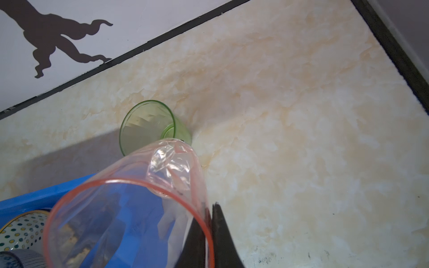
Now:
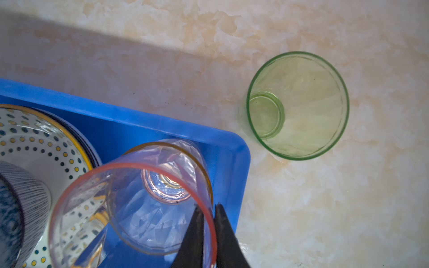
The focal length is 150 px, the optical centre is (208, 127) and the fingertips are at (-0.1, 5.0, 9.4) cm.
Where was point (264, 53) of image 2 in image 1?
[164, 101]
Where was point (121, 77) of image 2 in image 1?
[89, 164]
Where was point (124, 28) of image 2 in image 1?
[84, 134]
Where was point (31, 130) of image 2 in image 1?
[40, 224]
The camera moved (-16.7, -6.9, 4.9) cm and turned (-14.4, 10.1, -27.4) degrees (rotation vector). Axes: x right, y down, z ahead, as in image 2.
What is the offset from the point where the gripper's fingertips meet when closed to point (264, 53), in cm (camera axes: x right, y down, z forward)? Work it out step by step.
Same point in image 1: (164, 101)
Lens distortion: small
Without the rotation = (164, 101) rotated by (14.4, -10.1, 27.4) degrees = (158, 30)
Parallax in x = 158 - 264 = -106 px
Pixels from centre = 158 - 208 = -50 px
Depth = (focal length * move right - pixels from centre * move ahead) / parallax = (150 * (-16.7) - (-50) * 4.9) / (-106) = (-2505 - (-245)) / (-106) = -2260 / (-106) = 21.3 cm
Right of the camera ≈ 8.0 cm
Down from the camera ≈ -9.8 cm
From the fingertips = (right, down, depth) - fingertips = (8.0, -9.8, 21.3) - (-0.1, 5.0, 9.4) = (8.1, -14.8, 11.9) cm
Would the fingertips close on that exact spot? no
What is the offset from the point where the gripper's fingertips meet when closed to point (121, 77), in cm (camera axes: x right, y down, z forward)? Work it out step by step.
Same point in image 1: (89, 164)
Lens distortion: small
Without the rotation = (89, 164) rotated by (14.4, -10.1, 27.4) degrees = (41, 52)
Parallax in x = 41 - 121 = -80 px
Pixels from centre = 41 - 208 = -167 px
Depth = (focal length * move right - pixels from centre * move ahead) / parallax = (150 * (-16.7) - (-167) * 4.9) / (-80) = (-2505 - (-818.3)) / (-80) = -1686.7 / (-80) = 21.1 cm
Right of the camera ≈ -12.2 cm
Down from the camera ≈ -6.5 cm
From the fingertips = (right, down, depth) - fingertips = (-12.2, -6.5, 21.1) - (-0.1, 5.0, 9.4) = (-12.1, -11.5, 11.7) cm
Would the fingertips close on that exact spot? no
